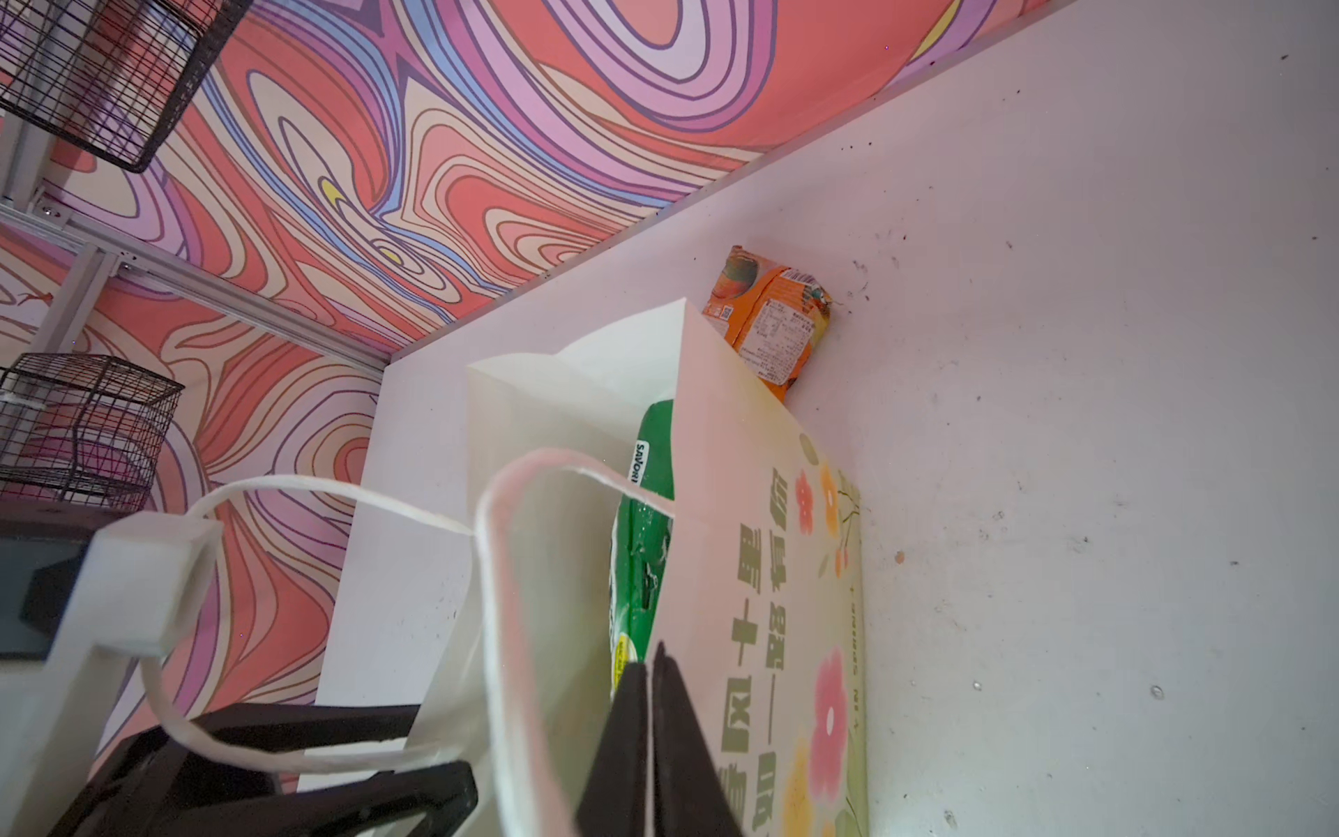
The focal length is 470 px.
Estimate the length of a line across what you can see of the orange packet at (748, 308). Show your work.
True span ≈ 10.9 cm
Endpoints: (713, 287), (813, 348)
Span in the image = √((813 - 713)² + (348 - 287)²) = 117 px
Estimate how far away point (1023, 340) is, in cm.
31.9
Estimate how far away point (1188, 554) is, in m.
0.249
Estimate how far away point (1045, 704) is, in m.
0.262
